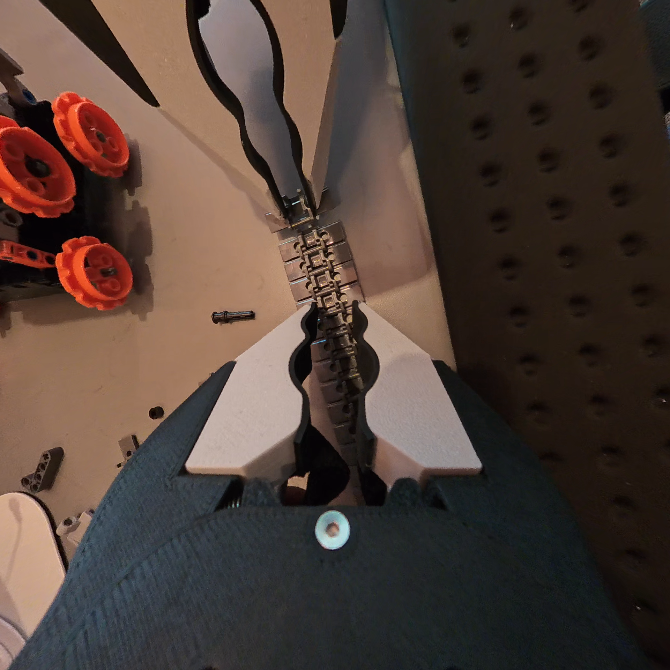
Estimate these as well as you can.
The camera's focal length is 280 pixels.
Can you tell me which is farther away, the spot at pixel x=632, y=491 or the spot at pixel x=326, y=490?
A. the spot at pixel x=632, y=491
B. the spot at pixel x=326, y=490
A

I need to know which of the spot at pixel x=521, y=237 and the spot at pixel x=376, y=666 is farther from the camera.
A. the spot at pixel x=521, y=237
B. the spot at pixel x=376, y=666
A

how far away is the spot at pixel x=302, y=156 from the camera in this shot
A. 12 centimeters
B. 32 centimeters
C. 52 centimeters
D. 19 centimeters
A

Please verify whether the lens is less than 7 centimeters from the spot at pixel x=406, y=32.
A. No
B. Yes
A

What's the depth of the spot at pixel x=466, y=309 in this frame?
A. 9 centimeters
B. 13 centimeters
B

